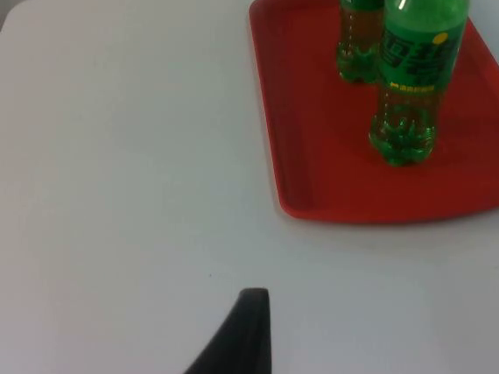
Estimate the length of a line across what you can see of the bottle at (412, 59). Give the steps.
Real size: about 5.9 cm
Opposite edges: (379, 55), (454, 64)
Size in the image = sqrt((454 - 379)^2 + (64 - 55)^2) = 76 px
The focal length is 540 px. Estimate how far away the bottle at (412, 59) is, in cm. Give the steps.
Distance from the camera = focal length * real size / size in the image = 540 * 5.9 / 76 = 41.9 cm
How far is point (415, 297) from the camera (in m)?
0.43
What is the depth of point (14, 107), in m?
0.58
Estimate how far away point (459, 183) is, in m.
0.49
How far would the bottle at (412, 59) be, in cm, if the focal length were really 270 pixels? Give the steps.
Distance from the camera = focal length * real size / size in the image = 270 * 5.9 / 76 = 21.0 cm
